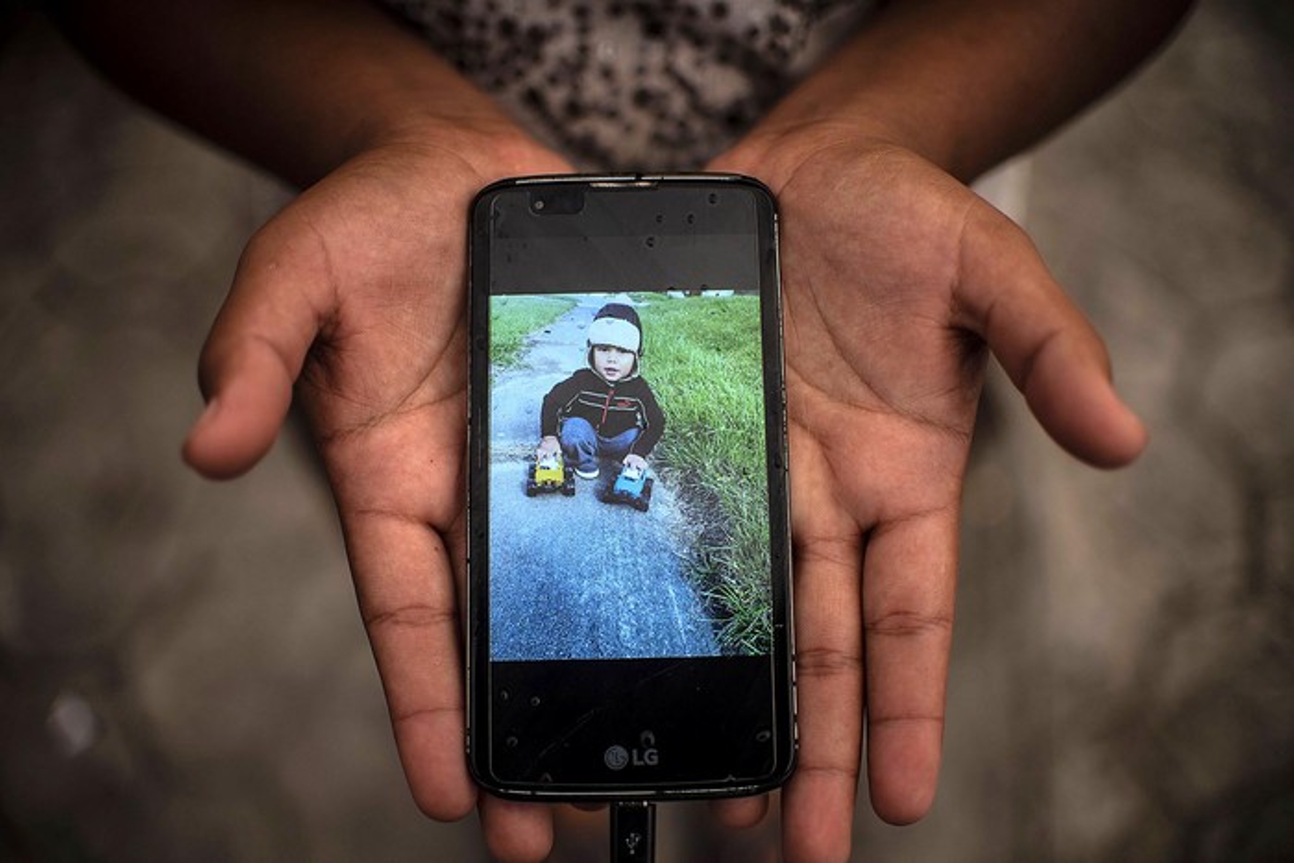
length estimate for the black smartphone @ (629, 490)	14.5 cm
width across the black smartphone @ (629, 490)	7.4 cm
